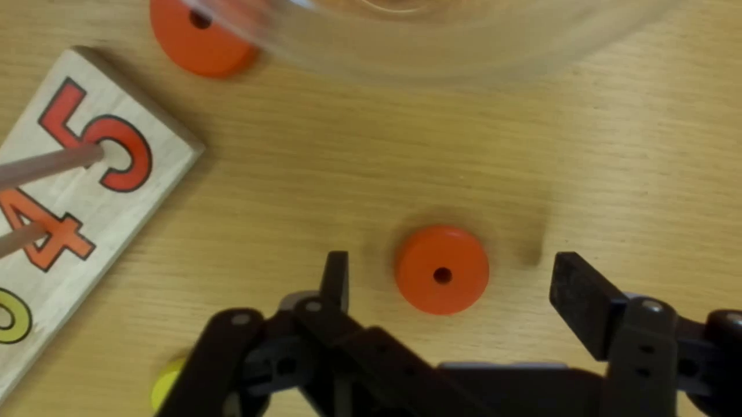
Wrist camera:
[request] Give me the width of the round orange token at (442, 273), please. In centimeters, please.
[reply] About 3.7 centimeters, judging by the image.
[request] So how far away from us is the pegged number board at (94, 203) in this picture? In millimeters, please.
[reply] Around 161 millimeters.
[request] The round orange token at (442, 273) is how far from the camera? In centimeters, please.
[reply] Its depth is about 17.5 centimeters.
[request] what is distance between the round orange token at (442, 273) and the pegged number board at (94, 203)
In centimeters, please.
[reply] About 13.7 centimeters apart.
